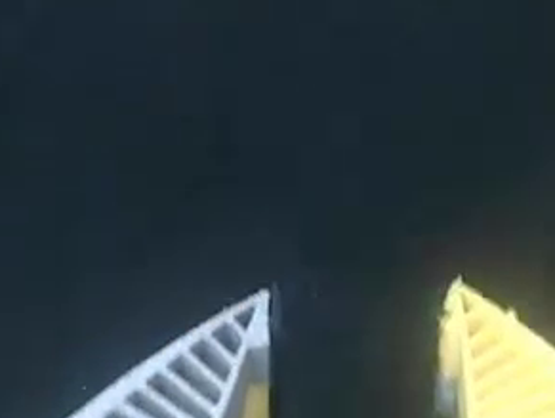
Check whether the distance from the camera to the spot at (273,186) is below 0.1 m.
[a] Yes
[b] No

b

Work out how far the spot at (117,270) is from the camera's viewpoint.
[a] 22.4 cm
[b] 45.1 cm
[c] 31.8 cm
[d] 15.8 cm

a

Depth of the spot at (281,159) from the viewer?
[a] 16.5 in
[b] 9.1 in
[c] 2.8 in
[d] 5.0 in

b

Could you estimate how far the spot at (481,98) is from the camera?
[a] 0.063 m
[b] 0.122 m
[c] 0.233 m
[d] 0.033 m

c

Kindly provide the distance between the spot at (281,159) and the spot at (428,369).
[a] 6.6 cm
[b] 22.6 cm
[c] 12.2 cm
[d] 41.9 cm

a

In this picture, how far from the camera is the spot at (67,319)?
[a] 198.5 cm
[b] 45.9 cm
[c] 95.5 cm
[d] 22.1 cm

d

